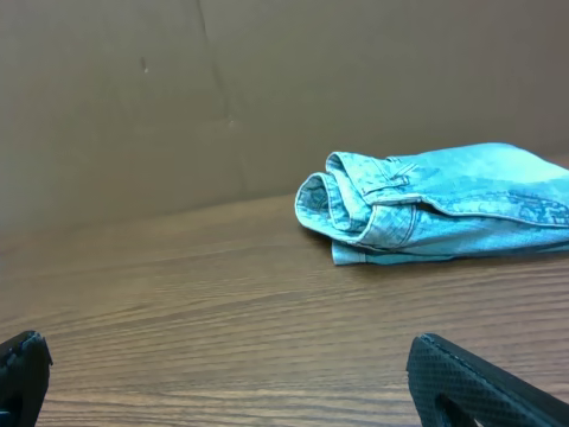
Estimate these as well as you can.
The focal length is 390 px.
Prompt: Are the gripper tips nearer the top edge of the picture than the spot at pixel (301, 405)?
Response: yes

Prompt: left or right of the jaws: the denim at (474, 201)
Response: right

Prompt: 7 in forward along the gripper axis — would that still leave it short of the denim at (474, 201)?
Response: yes

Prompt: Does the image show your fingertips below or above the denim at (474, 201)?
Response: below

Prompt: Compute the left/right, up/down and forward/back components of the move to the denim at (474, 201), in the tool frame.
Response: 9.4 in to the right, 2.9 in down and 10.7 in forward

